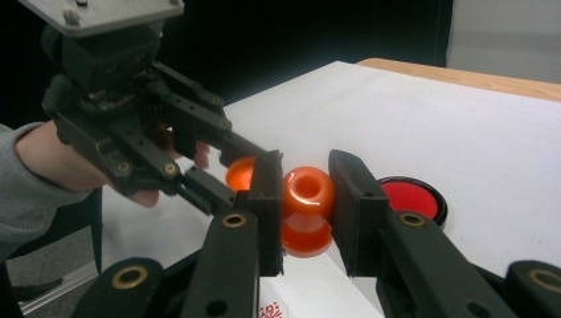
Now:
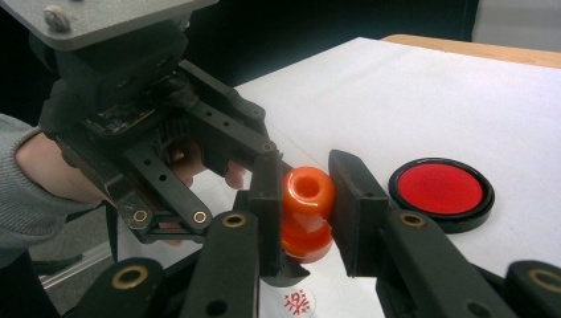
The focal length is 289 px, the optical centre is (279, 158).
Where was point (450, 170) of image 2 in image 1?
[410, 187]
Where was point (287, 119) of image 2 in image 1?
[267, 141]
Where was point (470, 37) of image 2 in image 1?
[444, 62]
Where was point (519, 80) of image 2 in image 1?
[475, 103]
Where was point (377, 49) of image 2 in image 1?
[352, 73]
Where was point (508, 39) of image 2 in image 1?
[479, 60]
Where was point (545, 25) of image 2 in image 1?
[510, 48]
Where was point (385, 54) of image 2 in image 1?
[359, 78]
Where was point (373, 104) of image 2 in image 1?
[347, 125]
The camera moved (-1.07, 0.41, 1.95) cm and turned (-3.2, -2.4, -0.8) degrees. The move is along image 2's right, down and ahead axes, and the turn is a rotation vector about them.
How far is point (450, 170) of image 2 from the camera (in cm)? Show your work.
Match in image 1: (410, 187)
Lens distortion: small
Corrected for the turn = (410, 187) rotated by (3.2, 2.4, 0.8) degrees = (424, 173)
Parallax in x = 424 − 450 = -26 px
Pixels from centre = 424 − 279 = 145 px
Depth = (focal length × move right − pixels from centre × move ahead) ÷ parallax = (289 × (-1.07) − 145 × 1.95) ÷ (-26) = (-309.23 − 282.75) ÷ (-26) = -591.98 ÷ (-26) = 22.8 cm
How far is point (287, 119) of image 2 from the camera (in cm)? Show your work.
Match in image 1: (267, 141)
Lens distortion: small
Corrected for the turn = (267, 141) rotated by (3.2, 2.4, 0.8) degrees = (279, 125)
Parallax in x = 279 − 287 = -8 px, too small to triangulate
Depth ≈ 37.6 cm
